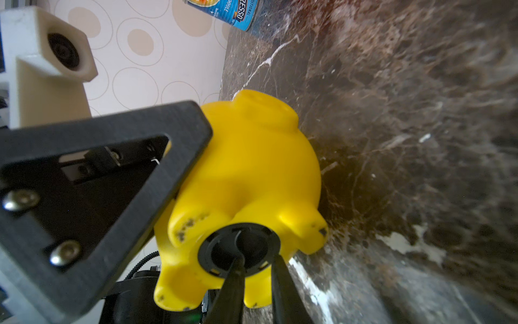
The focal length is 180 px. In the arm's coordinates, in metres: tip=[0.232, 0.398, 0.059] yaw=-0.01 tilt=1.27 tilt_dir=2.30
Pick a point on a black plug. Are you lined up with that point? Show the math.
Black plug: pixel (205, 253)
Spot straight below the gripper: (258, 264)
Error right in the image ≈ 0.005 m (measured parallel to the ground, though from here the point appears left of the landing spot)
Error up in the image ≈ 0.007 m
Image right, in the arm's axes = (cos(yaw), sin(yaw)) = (cos(-0.01), sin(-0.01)) = (1.000, -0.010)
Image up, in the arm's axes = (-sin(yaw), cos(yaw)) = (0.010, 1.000)
Move = error right × image right + error up × image up = 0.005 × (1.000, -0.010) + 0.007 × (0.010, 1.000) = (0.005, 0.007) m
Goal = tip + move = (0.232, 0.398) + (0.005, 0.007) = (0.237, 0.405) m
Distance to move = √(0.005² + 0.007²) = 0.009 m
Lined up (within 0.02 m)? 0.009 < 0.02, so yes
